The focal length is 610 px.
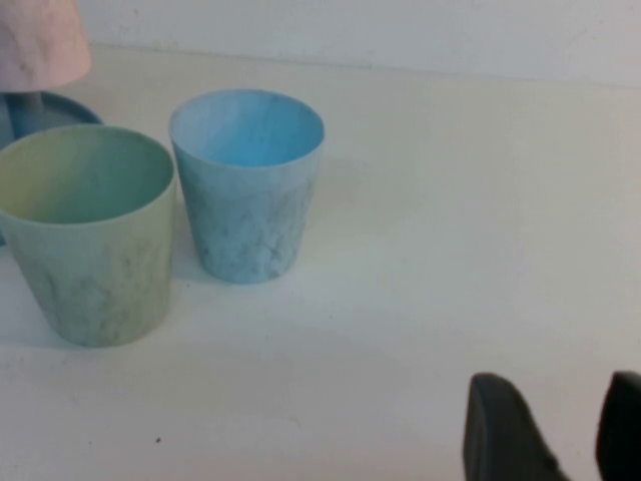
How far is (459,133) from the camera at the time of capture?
50.2cm

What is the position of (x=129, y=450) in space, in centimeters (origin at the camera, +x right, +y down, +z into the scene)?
(-8.3, 8.6, 26.8)

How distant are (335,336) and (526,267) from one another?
140 millimetres

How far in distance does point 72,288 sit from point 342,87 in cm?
34.5

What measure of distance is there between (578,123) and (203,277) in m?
0.367

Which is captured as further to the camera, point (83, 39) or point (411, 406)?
point (83, 39)

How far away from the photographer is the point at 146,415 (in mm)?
281

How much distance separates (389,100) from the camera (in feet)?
1.752

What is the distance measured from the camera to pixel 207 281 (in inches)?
13.73

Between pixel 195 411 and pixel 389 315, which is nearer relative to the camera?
pixel 195 411

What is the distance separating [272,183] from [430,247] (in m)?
0.139

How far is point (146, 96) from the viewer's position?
0.500 m

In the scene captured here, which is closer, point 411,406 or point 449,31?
point 411,406

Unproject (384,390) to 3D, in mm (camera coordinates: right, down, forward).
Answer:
(33, 69, 305)

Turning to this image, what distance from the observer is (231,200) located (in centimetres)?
29.5

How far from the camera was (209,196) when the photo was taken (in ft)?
0.973

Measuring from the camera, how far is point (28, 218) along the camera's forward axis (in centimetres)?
29.1

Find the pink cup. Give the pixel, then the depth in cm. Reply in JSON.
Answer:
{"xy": [38, 45], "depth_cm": 35.9}
